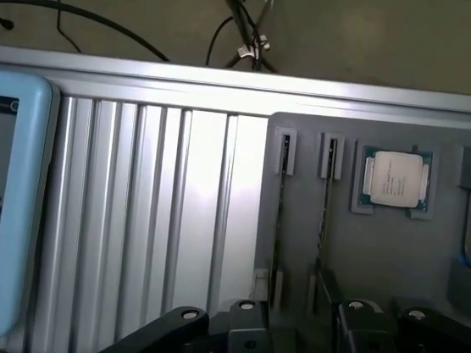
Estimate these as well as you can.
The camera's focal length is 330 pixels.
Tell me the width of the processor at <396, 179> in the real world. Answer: 5.1 centimetres
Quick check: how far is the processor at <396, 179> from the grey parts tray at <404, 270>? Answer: 7.9 centimetres
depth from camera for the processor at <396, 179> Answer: 26.0 centimetres
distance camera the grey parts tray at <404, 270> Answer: 27.4 centimetres
